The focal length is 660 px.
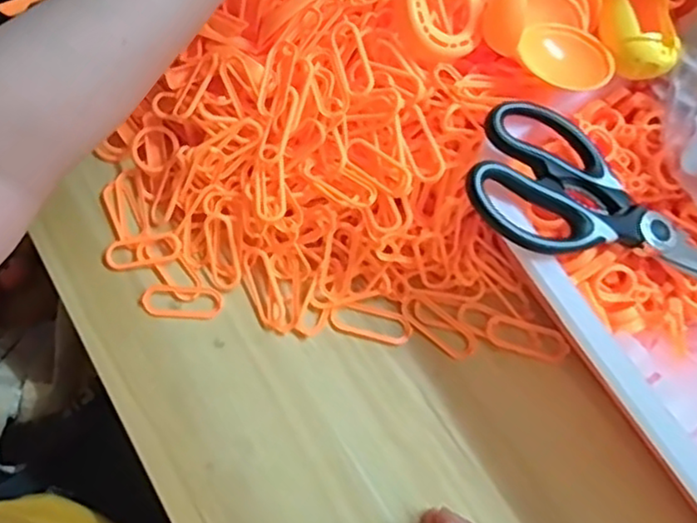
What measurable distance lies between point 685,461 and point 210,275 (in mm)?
285

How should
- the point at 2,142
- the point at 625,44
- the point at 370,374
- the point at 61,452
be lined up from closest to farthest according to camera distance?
the point at 2,142, the point at 625,44, the point at 370,374, the point at 61,452

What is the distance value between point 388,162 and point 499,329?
0.14m

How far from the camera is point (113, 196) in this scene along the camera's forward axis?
46.1 cm

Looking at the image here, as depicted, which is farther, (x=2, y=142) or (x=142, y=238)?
(x=142, y=238)

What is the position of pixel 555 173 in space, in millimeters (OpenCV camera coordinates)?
(115, -53, 402)

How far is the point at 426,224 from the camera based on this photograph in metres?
0.44

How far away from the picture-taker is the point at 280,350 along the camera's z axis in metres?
0.45

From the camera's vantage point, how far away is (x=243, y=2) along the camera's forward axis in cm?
43.0

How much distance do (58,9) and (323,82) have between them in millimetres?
182

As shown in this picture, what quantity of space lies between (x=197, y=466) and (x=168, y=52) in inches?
10.09

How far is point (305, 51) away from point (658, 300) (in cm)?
25.7

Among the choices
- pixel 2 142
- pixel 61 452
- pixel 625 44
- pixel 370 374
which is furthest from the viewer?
pixel 61 452

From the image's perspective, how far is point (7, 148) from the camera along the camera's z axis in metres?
0.27

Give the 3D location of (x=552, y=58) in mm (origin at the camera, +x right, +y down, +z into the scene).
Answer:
(118, -122, 405)

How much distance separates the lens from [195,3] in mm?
314

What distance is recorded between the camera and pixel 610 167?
1.419ft

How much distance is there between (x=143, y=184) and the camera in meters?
0.46

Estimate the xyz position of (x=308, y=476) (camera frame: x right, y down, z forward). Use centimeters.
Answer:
(-2.9, 13.2, 43.7)

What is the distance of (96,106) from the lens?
0.30m

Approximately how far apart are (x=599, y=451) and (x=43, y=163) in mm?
388

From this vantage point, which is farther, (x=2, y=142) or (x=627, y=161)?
(x=627, y=161)
